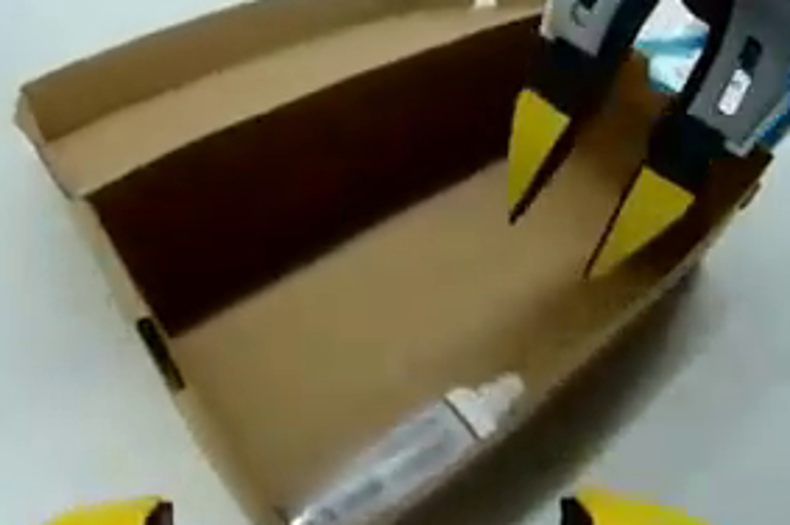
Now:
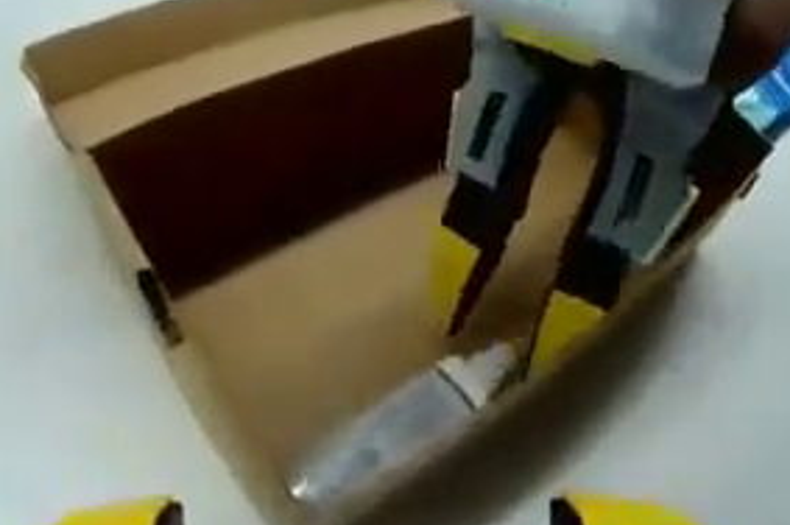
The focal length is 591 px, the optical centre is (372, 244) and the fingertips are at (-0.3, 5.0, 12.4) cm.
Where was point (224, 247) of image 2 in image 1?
[228, 280]
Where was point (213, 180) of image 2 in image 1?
[213, 218]
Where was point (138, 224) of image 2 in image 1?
[137, 272]
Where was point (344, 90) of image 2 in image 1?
[345, 120]
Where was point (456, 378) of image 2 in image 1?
[462, 409]
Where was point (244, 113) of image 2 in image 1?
[244, 146]
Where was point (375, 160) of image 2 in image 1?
[378, 184]
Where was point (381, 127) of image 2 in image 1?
[383, 151]
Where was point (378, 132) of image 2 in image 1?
[380, 157]
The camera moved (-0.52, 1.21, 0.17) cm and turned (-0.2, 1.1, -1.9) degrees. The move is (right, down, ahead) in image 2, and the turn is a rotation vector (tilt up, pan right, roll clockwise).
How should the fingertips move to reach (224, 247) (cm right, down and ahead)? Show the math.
In image 1: (228, 280)
Lens distortion: small
Without the rotation = (228, 280) rotated by (0.2, -1.1, 1.9) degrees = (215, 273)
Parallax in y = 273 - 247 = 26 px
Pixels from centre = 273 - 244 = 29 px
Depth = (focal length × move down - pixels from centre × move ahead) / parallax = (591 × 1.21 - 29 × 0.17) / 26 = (715.11 - 4.93) / 26 = 710.18 / 26 = 27.3 cm
Right of the camera ≈ -7.0 cm
Down from the camera ≈ 0.1 cm
Offset = (right, down, depth) - fingertips = (-7.0, 0.1, 27.3) - (-0.3, 5.0, 12.4) = (-6.7, -4.9, 14.9) cm
Between the fingers? no
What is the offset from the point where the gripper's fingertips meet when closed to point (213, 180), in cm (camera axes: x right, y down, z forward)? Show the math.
In image 1: (213, 218)
Lens distortion: small
Without the rotation = (213, 218) rotated by (0.2, -1.1, 1.9) degrees = (202, 210)
Parallax in y = 210 - 180 = 30 px
Pixels from centre = 210 - 244 = -34 px
Depth = (focal length × move down - pixels from centre × move ahead) / parallax = (591 × 1.21 - (-34) × 0.17) / 30 = (715.11 - (-5.78)) / 30 = 720.89 / 30 = 24.0 cm
Right of the camera ≈ -6.7 cm
Down from the camera ≈ -2.7 cm
Offset = (right, down, depth) - fingertips = (-6.7, -2.7, 24.0) - (-0.3, 5.0, 12.4) = (-6.4, -7.7, 11.6) cm
Between the fingers? no
